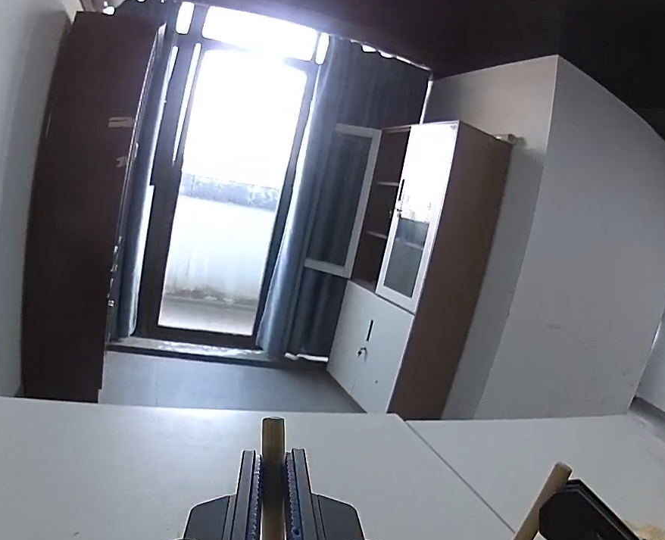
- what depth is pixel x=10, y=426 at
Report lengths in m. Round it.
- about 0.61 m
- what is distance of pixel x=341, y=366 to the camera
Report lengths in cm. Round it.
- about 300 cm
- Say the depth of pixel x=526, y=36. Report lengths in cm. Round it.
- about 238 cm
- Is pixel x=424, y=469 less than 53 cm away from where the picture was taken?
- no
